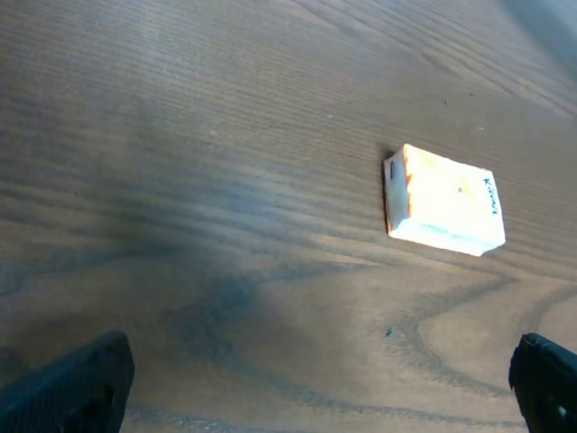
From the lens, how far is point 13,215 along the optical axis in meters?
0.161

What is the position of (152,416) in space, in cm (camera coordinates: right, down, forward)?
(-5.2, 7.6, 15.1)

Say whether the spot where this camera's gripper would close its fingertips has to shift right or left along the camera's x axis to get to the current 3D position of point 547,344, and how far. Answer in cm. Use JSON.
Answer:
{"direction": "right", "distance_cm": 4.9}

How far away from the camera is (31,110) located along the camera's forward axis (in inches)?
7.04

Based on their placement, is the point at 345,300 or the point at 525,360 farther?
the point at 345,300

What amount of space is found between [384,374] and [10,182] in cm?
18.7

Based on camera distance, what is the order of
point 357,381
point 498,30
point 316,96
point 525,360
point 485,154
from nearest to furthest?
point 525,360
point 357,381
point 316,96
point 485,154
point 498,30

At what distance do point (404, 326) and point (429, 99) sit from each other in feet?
0.591

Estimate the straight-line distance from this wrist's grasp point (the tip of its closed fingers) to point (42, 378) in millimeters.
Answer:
55

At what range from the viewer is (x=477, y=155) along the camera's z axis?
0.292 meters

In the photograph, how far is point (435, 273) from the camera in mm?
231

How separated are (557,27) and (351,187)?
0.428 meters

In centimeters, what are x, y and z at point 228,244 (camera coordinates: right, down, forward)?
(-2.8, 1.4, 18.9)

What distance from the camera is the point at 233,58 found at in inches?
9.25

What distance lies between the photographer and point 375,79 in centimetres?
27.9

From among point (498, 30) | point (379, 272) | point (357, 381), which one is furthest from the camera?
point (498, 30)

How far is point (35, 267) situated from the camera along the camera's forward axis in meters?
0.156

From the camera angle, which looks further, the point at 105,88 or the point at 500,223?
the point at 500,223

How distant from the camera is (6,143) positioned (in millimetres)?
170

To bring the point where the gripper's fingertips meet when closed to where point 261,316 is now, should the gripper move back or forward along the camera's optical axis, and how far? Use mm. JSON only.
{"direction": "forward", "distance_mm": 87}

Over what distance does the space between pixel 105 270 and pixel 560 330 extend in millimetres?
284

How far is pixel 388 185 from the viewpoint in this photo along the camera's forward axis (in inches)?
9.26

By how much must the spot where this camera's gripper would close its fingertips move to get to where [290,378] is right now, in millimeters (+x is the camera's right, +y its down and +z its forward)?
(-6, 39, 81)

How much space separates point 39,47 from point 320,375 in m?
0.203

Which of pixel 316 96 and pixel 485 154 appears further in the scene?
pixel 485 154

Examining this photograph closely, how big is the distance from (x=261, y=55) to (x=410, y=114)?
0.374 feet

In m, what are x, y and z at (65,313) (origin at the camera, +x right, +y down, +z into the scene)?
(-0.085, 0.037, 0.154)
